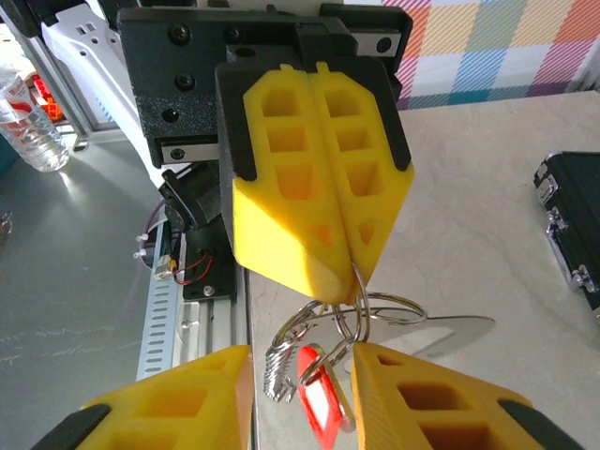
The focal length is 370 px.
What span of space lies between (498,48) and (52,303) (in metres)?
0.864

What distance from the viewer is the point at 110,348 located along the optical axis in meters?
0.448

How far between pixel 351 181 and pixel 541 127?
0.737 m

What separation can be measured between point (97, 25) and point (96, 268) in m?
0.311

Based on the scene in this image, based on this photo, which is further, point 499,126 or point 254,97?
point 499,126

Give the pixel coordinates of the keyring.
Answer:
[322, 404]

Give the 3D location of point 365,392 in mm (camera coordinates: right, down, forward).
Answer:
(14, 34, 75)

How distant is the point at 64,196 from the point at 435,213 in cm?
59.9

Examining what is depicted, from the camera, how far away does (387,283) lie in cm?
48.7

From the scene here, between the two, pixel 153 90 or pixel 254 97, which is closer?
pixel 254 97

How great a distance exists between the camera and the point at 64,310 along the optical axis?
1.576 feet

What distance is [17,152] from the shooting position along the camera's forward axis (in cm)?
61.2

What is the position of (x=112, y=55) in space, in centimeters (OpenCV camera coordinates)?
(-19.5, -18.2, 39.0)

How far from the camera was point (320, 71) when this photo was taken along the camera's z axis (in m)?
0.106

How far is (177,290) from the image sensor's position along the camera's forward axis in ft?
1.616

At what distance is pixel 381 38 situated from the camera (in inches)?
5.33

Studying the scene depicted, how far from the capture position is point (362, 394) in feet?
0.254

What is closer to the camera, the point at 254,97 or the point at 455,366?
the point at 254,97
